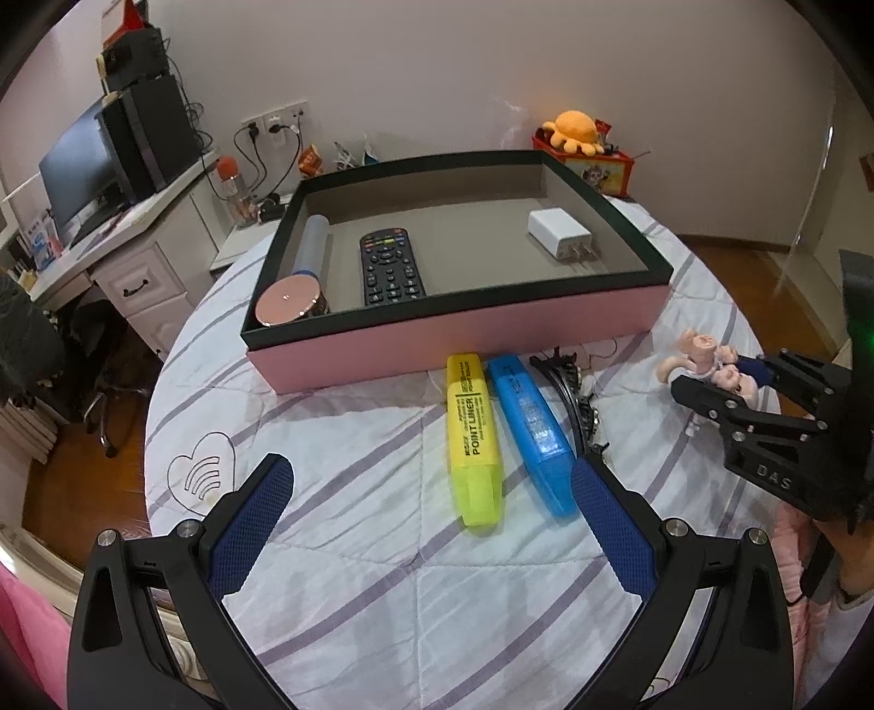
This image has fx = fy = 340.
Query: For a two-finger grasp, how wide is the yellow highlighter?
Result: 2.5 centimeters
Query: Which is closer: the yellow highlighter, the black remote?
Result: the yellow highlighter
